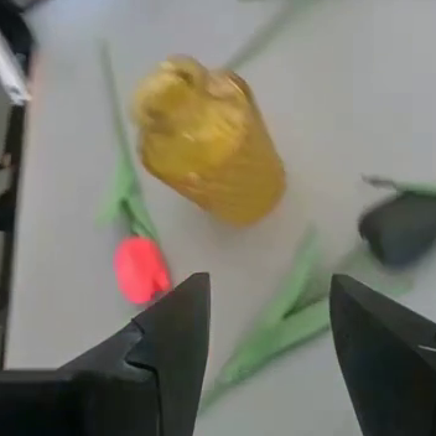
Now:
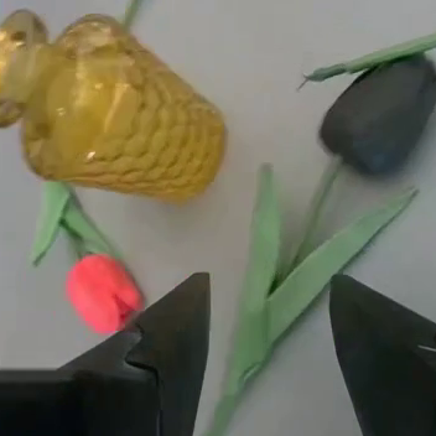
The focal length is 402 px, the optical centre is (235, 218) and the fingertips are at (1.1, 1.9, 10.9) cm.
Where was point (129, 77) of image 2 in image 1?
[243, 130]
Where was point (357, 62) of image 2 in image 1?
[402, 184]
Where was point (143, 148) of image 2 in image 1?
[230, 180]
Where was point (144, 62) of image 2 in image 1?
[254, 122]
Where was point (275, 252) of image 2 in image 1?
[298, 289]
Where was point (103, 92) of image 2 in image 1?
[222, 133]
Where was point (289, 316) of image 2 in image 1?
[295, 337]
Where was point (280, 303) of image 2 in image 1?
[291, 327]
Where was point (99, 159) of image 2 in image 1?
[199, 178]
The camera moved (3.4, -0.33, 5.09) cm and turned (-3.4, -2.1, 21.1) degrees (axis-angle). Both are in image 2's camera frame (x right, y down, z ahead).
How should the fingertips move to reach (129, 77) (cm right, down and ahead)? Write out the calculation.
Match in image 1: (243, 130)
Lens distortion: small
Corrected for the turn = (243, 130) rotated by (3.4, 2.1, -21.1) degrees = (221, 106)
Disparity in x = 221 - 129 = 92 px
Pixels from centre = 221 - 235 = -14 px
Depth = (focal length · move right - pixels from centre · move ahead) / disparity = (402 · 3.4 - (-14) · 5.09) / 92 = (1366.8 - (-71.26)) / 92 = 1438.06 / 92 = 15.6 cm
Right of the camera = (x - centre x) · depth / focal length = (129 - 235) · 15.6 / 402 = -4.1 cm
Down from the camera = (y - centre y) · depth / focal length = (77 - 218) · 15.6 / 402 = -5.5 cm
Offset = (right, down, depth) - fingertips = (-4.1, -5.5, 15.6) - (1.1, 1.9, 10.9) = (-5.2, -7.4, 4.7) cm
Between the fingers? no
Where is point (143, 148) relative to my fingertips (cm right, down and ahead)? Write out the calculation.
Match in image 1: (230, 180)
Lens distortion: small
Corrected for the turn = (230, 180) rotated by (3.4, 2.1, -21.1) degrees = (227, 158)
Disparity in x = 227 - 143 = 84 px
Pixels from centre = 227 - 235 = -8 px
Depth = (focal length · move right - pixels from centre · move ahead) / disparity = (402 · 3.4 - (-8) · 5.09) / 84 = (1366.8 - (-40.72)) / 84 = 1407.52 / 84 = 16.8 cm
Right of the camera = (x - centre x) · depth / focal length = (143 - 235) · 16.8 / 402 = -3.8 cm
Down from the camera = (y - centre y) · depth / focal length = (148 - 218) · 16.8 / 402 = -2.9 cm
Offset = (right, down, depth) - fingertips = (-3.8, -2.9, 16.8) - (1.1, 1.9, 10.9) = (-4.9, -4.8, 5.9) cm
Between the fingers? no
